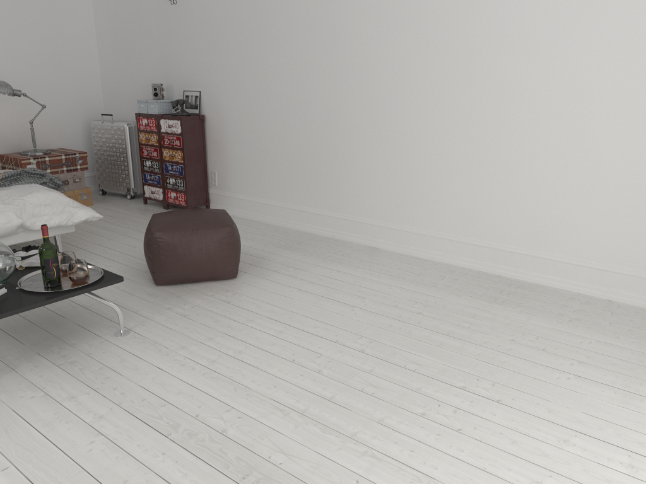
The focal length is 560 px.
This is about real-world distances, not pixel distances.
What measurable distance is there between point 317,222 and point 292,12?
1.70m

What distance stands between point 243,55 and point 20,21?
2.53 m

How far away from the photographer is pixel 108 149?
6038 millimetres

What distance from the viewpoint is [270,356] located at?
269 cm

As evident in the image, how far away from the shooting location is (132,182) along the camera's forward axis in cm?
601

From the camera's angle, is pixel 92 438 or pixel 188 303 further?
pixel 188 303

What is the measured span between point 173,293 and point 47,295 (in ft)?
3.06

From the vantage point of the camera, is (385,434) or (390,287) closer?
(385,434)

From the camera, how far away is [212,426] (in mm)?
2155

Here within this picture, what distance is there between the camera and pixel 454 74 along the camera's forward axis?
3.69 meters

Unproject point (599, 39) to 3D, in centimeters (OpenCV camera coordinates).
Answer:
(154, -113, 311)

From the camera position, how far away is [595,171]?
3276 mm

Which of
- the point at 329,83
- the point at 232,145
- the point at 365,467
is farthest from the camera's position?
the point at 232,145

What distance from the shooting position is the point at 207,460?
1.96 metres

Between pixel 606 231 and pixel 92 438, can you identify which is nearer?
pixel 92 438

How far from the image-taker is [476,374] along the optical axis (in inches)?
99.5

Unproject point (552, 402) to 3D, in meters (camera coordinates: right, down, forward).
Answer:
(0.95, 0.67, 2.32)

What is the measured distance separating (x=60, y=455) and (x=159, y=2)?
15.3ft

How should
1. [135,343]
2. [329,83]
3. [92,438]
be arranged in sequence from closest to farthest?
[92,438], [135,343], [329,83]

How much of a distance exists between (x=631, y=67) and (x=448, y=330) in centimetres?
175

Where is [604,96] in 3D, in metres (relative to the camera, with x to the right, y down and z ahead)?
(1.59, -0.83, 3.16)

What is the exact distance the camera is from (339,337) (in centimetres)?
289

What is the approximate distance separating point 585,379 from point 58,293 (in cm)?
244
